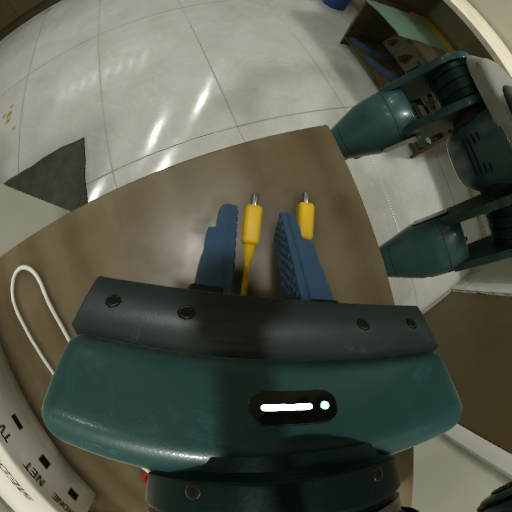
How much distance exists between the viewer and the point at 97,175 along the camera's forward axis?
0.895 m

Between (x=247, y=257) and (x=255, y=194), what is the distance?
0.044 m

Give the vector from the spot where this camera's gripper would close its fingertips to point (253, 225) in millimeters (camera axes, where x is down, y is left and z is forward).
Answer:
(1, 2, 10)

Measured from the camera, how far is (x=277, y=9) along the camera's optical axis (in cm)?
107.4

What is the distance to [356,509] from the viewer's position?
0.021 meters

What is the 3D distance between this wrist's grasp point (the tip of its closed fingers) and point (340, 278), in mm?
82

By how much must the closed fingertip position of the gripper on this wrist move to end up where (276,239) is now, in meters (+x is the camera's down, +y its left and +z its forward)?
(0.012, -0.012, -0.007)

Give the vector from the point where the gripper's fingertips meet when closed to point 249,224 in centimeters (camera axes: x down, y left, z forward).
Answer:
(0.0, 0.5, 0.9)

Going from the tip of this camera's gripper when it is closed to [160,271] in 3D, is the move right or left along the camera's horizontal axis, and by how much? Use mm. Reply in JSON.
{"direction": "left", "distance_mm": 68}

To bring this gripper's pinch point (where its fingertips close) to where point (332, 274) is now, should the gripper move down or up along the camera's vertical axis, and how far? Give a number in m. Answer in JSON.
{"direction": "down", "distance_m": 0.036}

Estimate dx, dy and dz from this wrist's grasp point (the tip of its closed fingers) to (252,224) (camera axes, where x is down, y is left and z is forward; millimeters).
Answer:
(0, 3, 10)

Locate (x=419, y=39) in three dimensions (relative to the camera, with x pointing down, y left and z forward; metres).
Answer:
(-1.105, -0.834, 0.673)

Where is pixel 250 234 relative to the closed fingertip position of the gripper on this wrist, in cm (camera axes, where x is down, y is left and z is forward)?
(0.7, 0.4, 0.9)

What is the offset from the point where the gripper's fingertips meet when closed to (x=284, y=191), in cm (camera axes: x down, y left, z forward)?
(-2.7, -2.1, 2.6)

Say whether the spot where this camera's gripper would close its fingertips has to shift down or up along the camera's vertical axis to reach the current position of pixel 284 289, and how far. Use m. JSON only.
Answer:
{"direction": "down", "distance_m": 0.037}

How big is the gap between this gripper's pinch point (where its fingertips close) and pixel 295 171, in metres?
0.061

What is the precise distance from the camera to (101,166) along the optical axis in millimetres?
898

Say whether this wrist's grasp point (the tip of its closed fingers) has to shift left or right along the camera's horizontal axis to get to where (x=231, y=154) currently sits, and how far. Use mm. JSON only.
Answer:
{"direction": "left", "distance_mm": 19}
